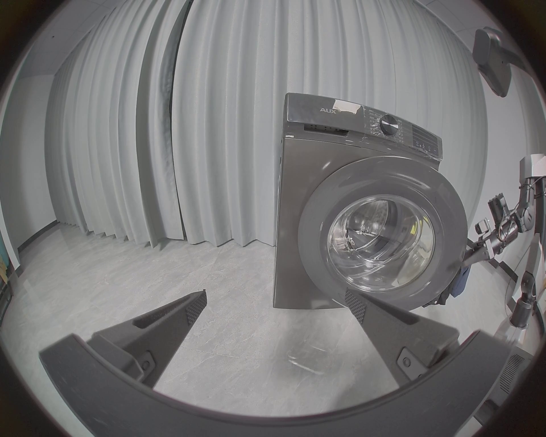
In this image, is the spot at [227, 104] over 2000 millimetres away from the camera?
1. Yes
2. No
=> 2. No
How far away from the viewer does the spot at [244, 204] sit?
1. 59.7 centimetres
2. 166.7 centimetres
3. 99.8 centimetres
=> 3. 99.8 centimetres
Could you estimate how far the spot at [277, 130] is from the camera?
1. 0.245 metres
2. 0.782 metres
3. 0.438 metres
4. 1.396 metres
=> 2. 0.782 metres
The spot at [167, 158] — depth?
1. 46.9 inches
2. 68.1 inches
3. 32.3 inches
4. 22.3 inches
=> 3. 32.3 inches
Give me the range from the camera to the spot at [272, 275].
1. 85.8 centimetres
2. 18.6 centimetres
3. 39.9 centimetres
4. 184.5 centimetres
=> 1. 85.8 centimetres
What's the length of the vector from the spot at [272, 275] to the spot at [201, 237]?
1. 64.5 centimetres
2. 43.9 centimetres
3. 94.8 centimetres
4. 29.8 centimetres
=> 1. 64.5 centimetres
